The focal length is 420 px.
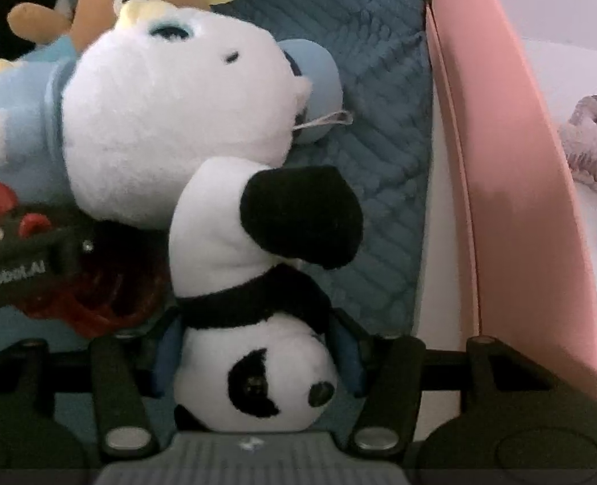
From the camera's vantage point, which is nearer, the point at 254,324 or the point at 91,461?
the point at 91,461

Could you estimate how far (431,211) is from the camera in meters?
0.244

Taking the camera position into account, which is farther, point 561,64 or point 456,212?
point 561,64

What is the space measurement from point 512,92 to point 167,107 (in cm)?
13.4

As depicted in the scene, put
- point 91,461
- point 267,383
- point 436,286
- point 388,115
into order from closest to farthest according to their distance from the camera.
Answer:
1. point 91,461
2. point 267,383
3. point 436,286
4. point 388,115

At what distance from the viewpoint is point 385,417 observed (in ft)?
0.216

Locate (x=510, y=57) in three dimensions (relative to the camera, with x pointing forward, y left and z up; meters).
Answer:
(0.134, -0.082, 0.068)

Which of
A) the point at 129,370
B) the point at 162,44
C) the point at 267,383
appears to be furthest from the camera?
the point at 162,44

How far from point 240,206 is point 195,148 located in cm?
6.6

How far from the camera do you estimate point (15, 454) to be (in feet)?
0.148

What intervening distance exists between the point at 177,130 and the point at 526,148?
0.131m

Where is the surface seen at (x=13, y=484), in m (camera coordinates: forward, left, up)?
(0.040, 0.037, -0.033)

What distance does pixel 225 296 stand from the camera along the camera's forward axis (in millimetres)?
116

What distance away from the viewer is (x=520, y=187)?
0.132 m

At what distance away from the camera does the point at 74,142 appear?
161 millimetres

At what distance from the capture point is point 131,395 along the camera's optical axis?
0.227 ft

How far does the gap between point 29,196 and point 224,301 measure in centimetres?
13.2

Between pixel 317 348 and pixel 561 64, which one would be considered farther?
pixel 561 64

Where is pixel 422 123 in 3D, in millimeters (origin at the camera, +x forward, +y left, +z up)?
(268, -85, 79)

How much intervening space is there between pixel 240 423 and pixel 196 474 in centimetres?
6.3

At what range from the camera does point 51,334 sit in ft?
0.747

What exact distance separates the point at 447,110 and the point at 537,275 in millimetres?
163

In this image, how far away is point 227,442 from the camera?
0.057 metres
